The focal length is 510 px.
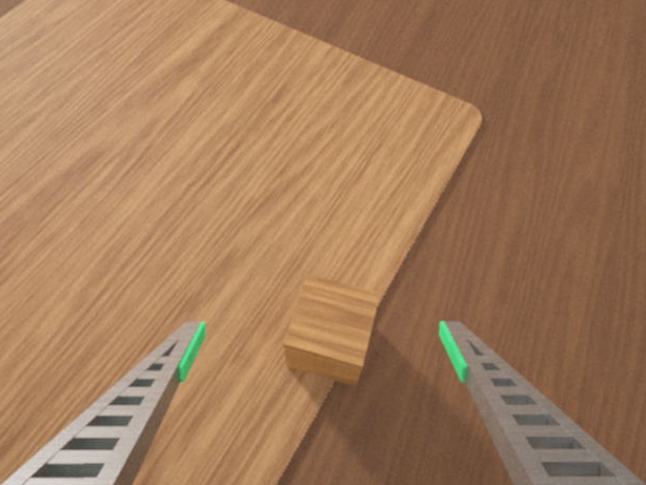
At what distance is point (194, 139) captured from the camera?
249 mm

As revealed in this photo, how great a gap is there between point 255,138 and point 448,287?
0.116 m

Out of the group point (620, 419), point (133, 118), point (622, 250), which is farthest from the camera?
point (133, 118)

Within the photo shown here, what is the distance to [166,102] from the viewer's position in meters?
0.260

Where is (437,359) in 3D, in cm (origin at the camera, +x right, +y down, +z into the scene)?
(4.5, 4.6, 20.1)

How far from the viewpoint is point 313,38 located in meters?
0.287

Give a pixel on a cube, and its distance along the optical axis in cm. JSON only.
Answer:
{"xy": [330, 329], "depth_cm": 17.5}

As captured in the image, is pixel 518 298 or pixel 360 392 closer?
pixel 360 392

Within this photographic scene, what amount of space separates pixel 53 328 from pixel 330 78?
17.8cm

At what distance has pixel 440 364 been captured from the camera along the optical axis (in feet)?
0.657

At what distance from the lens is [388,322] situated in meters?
0.208

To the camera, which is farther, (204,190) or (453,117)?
(453,117)

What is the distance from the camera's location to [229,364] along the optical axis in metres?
0.196

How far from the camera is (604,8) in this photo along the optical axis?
1.020 ft

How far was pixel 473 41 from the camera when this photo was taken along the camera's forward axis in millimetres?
293

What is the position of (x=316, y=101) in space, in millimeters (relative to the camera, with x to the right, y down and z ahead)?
(-4, -73, 264)

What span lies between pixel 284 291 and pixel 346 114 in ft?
0.336

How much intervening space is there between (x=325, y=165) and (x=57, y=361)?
5.49 inches
